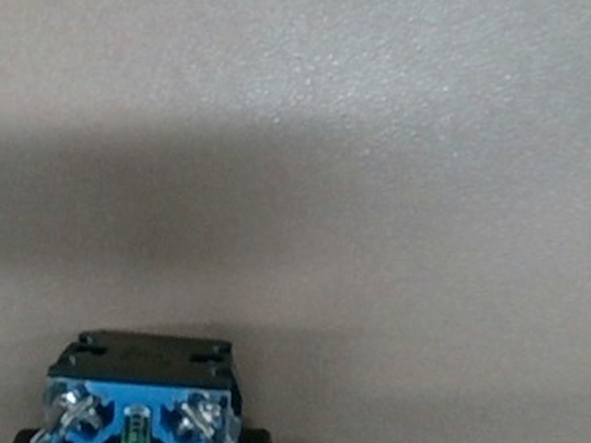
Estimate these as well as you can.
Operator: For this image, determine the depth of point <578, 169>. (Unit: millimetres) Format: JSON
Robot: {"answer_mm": 171}
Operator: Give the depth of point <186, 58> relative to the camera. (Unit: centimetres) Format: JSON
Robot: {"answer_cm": 16.1}
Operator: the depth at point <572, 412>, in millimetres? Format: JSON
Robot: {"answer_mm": 177}
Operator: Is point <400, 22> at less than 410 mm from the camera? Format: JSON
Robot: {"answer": true}
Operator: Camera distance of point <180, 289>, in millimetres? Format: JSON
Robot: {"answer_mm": 167}
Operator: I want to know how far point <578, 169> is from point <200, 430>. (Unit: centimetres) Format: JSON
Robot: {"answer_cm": 9.6}
